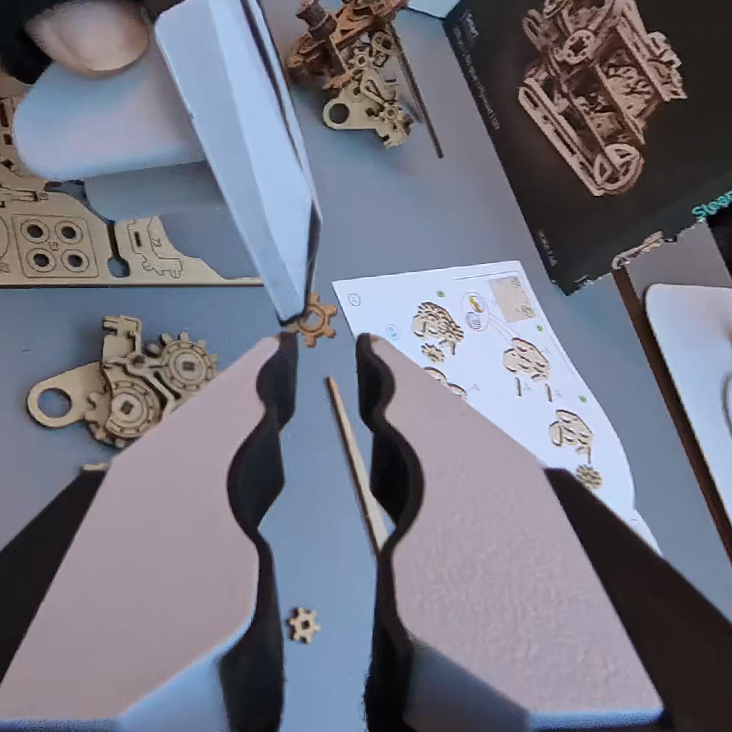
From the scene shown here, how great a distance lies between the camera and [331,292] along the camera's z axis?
0.296 m

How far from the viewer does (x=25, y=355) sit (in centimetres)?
20.6

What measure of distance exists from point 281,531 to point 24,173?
0.508ft

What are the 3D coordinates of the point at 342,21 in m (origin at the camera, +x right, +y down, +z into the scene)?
(-0.013, -0.162, 0.323)

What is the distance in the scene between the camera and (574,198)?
38.4 centimetres

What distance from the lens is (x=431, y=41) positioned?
427 millimetres

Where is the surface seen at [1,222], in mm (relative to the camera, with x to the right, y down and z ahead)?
(-123, -47, 217)

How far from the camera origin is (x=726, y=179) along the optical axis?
32.3cm

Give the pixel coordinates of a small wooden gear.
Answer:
(317, 319)

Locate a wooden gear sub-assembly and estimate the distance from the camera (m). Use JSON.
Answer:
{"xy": [128, 390], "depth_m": 0.211}

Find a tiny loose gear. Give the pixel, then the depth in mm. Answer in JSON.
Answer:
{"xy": [303, 624], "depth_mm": 225}

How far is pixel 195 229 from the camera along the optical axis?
10.41 inches

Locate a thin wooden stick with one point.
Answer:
(354, 462)

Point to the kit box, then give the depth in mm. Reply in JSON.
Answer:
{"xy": [674, 18], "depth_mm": 331}

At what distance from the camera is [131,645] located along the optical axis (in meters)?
0.068

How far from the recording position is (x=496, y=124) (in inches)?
16.51
